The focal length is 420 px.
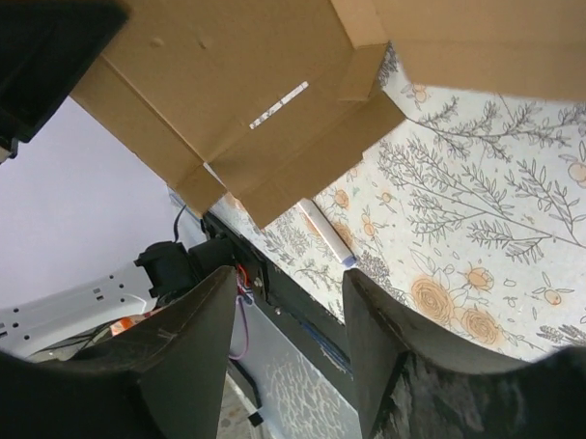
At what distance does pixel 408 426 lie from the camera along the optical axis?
2.66 inches

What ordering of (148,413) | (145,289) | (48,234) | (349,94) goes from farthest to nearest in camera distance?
(48,234) > (145,289) > (349,94) > (148,413)

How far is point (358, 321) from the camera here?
0.387 feet

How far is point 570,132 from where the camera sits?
201 millimetres

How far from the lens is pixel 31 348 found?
1.509 ft

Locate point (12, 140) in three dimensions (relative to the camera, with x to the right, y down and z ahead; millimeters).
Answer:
(-143, -40, 210)

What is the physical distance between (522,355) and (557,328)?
38 mm

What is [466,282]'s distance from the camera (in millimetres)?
290

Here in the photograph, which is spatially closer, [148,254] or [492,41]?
[492,41]

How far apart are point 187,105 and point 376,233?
7.24 inches

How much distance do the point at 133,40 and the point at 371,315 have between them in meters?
0.214

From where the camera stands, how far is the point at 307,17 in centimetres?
26.2

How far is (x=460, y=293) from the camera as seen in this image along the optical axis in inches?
11.76

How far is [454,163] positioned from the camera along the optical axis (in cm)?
26.3

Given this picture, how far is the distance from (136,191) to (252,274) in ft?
1.209

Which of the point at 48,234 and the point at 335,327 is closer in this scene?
the point at 335,327

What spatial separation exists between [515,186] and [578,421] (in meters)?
0.230

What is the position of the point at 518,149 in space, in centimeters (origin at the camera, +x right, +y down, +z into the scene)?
(12.2, -3.8, 22.5)

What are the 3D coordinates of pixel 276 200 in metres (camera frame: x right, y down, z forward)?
(-0.012, -0.014, 0.294)

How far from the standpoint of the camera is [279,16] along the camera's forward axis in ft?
0.835

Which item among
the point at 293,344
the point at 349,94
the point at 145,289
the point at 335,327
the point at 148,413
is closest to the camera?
the point at 148,413

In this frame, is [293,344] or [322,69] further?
[293,344]

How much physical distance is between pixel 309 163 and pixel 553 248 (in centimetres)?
15.7
